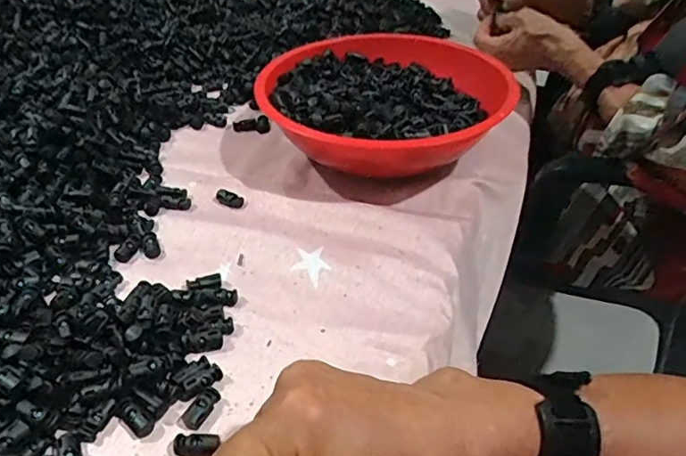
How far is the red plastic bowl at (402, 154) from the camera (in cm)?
57.2
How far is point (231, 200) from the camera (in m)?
0.526
